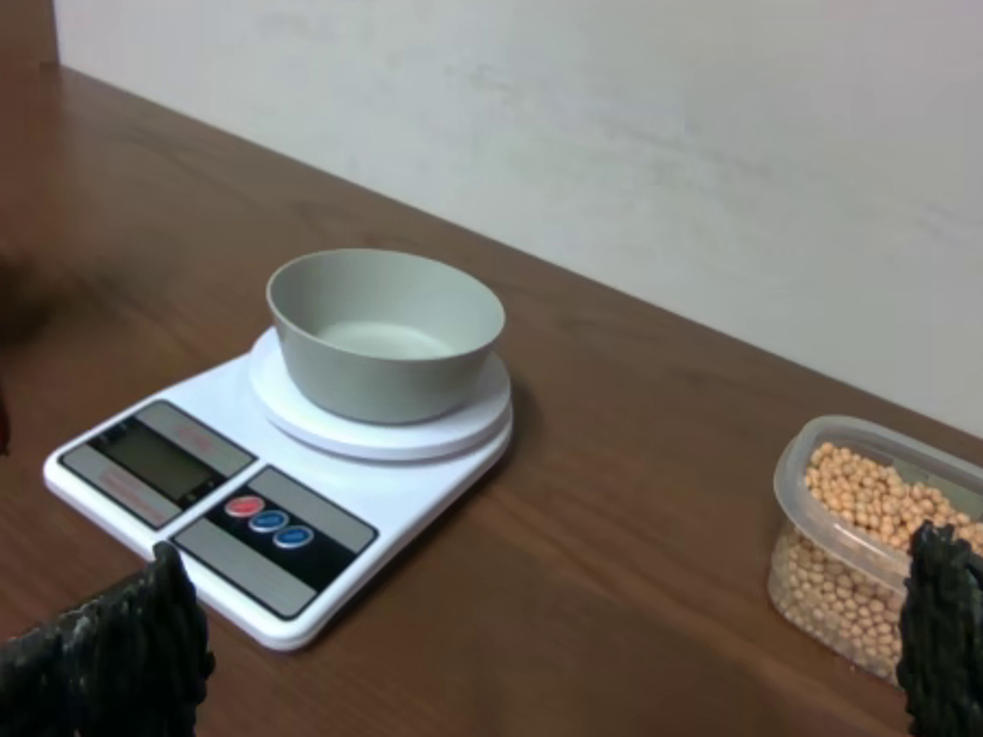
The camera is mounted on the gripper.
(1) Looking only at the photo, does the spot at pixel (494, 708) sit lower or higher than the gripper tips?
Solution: Lower.
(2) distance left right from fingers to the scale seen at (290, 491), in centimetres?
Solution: Left by 11 centimetres.
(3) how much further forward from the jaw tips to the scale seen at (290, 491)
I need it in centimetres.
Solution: About 20 centimetres.
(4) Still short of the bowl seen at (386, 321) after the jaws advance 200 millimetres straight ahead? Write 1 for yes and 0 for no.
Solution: 1
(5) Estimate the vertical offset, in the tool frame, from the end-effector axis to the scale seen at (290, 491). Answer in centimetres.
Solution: Down by 11 centimetres.
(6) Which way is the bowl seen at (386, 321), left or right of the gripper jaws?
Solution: Left.
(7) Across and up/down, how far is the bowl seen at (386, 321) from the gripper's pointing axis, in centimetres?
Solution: Left by 9 centimetres, then down by 8 centimetres.
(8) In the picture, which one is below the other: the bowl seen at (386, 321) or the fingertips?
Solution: The fingertips.
